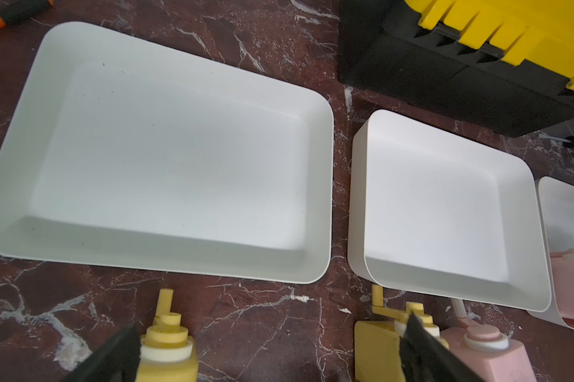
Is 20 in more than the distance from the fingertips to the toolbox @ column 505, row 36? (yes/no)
yes
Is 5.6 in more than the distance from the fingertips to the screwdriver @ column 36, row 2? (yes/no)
no
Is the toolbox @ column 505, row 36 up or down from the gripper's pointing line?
up
